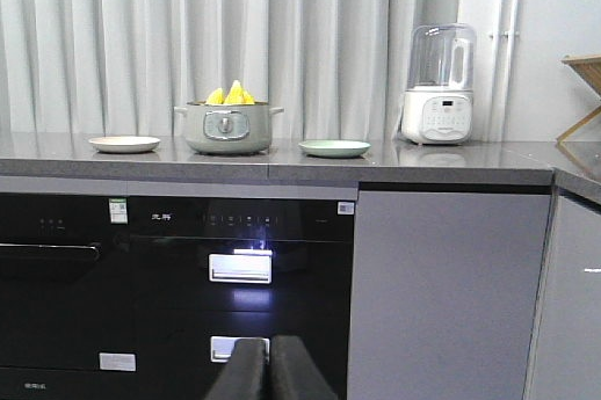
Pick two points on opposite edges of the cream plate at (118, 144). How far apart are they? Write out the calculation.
Actual size ≈ 17.6 cm
Opposite edges: (92, 144), (158, 144)
Size in the image = 158 − 92 = 66 px
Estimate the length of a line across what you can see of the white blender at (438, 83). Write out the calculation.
Actual size ≈ 20.8 cm
Opposite edges: (407, 82), (471, 85)
Size in the image = √((471 − 407)² + (85 − 82)²) = 64 px
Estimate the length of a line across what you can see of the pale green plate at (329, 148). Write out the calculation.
Actual size ≈ 17.8 cm
Opposite edges: (301, 148), (368, 148)
Size in the image = 368 − 301 = 67 px
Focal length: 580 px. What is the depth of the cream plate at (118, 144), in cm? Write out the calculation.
Distance = focal length × actual size ÷ size in the image = 580 × 17.6 ÷ 66 = 154.7 cm
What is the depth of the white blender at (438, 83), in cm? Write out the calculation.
Distance = focal length × actual size ÷ size in the image = 580 × 20.8 ÷ 64 = 188.5 cm
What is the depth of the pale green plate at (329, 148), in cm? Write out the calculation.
Distance = focal length × actual size ÷ size in the image = 580 × 17.8 ÷ 67 = 154.1 cm
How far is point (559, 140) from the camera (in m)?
1.935
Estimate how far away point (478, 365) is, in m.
1.538
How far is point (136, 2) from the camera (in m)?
1.956
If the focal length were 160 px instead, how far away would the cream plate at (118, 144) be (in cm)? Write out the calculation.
Distance = focal length × actual size ÷ size in the image = 160 × 17.6 ÷ 66 = 42.7 cm
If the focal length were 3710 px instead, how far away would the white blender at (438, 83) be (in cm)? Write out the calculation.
Distance = focal length × actual size ÷ size in the image = 3710 × 20.8 ÷ 64 = 1205.8 cm
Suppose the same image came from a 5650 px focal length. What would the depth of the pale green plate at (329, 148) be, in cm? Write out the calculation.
Distance = focal length × actual size ÷ size in the image = 5650 × 17.8 ÷ 67 = 1501.0 cm
